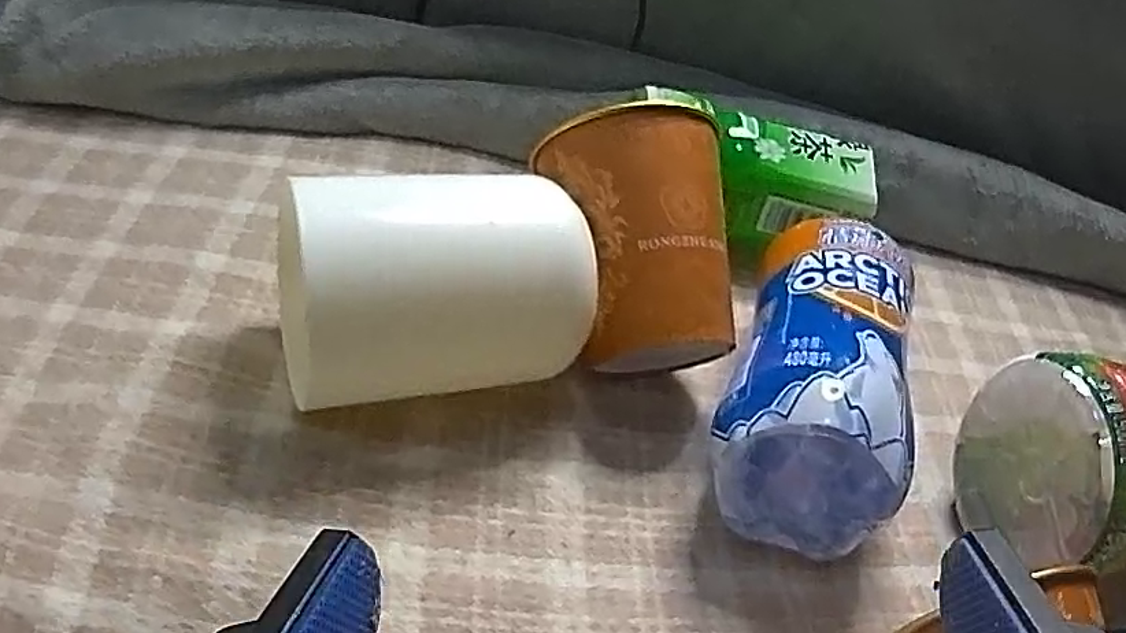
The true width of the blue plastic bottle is 6 cm.
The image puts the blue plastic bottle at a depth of 24 cm.
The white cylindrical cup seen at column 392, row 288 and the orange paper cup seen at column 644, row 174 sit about 10 cm from each other.
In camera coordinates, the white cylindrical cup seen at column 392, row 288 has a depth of 23 cm.
